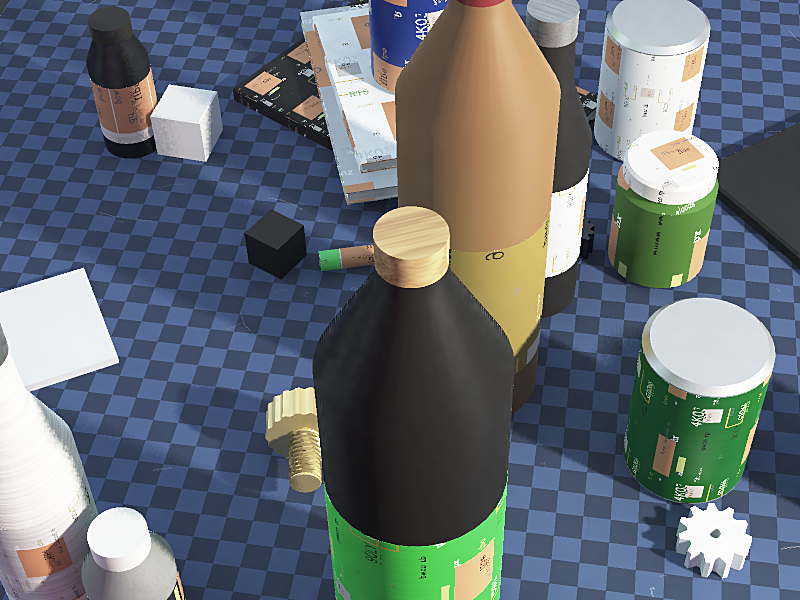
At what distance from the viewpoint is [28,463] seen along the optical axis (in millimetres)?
645

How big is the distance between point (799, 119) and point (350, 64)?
1.165 ft

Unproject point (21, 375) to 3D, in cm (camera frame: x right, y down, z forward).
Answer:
(-24.8, 4.9, 87.8)

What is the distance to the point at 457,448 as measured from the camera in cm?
56.2

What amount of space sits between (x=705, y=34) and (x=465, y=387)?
494 millimetres

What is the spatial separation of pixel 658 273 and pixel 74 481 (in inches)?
16.84

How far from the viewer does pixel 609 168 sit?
1.015 m

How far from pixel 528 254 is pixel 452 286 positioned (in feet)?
0.720

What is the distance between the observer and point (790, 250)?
0.938 metres

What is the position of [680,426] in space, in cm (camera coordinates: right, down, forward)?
(15.8, 7.1, 75.3)

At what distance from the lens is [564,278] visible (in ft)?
2.927

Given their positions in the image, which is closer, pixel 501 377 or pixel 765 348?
pixel 501 377

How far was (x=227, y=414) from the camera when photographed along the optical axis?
0.861 m

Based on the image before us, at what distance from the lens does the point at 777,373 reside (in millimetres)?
875

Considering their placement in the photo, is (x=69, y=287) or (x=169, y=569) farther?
(x=69, y=287)

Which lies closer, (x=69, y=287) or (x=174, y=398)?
(x=174, y=398)

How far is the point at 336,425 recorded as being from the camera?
1.864ft

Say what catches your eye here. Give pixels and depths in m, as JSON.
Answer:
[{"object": "battery", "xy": [346, 257], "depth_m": 0.938}, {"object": "can", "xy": [649, 71], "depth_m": 0.948}]
